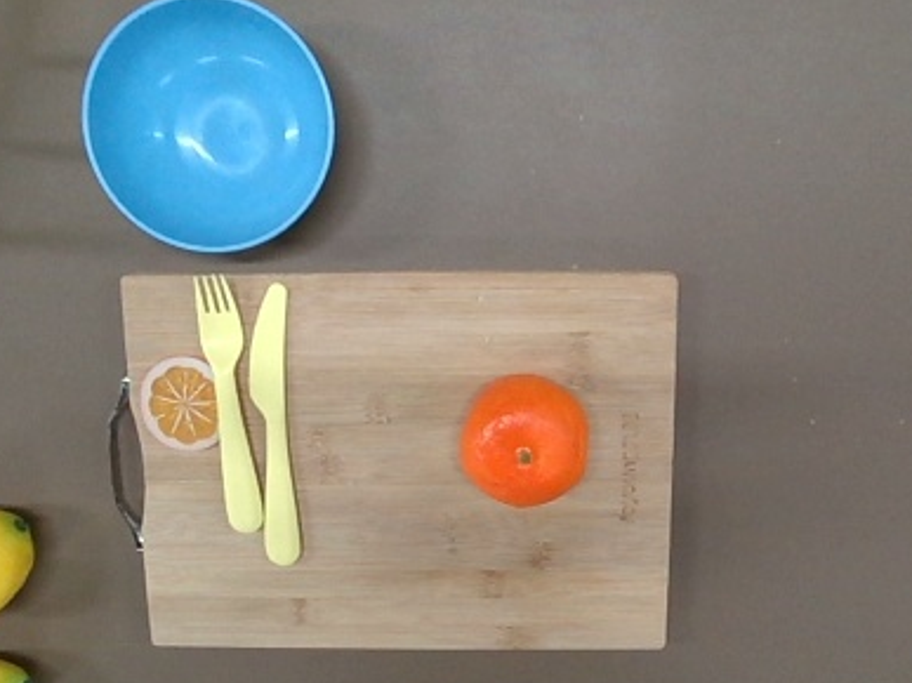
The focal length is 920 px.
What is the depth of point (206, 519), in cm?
56.8
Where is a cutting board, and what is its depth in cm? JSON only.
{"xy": [413, 559], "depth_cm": 57.1}
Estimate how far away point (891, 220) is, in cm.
54.0
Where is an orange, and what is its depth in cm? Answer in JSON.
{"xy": [524, 448], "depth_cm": 49.5}
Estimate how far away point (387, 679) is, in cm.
59.8
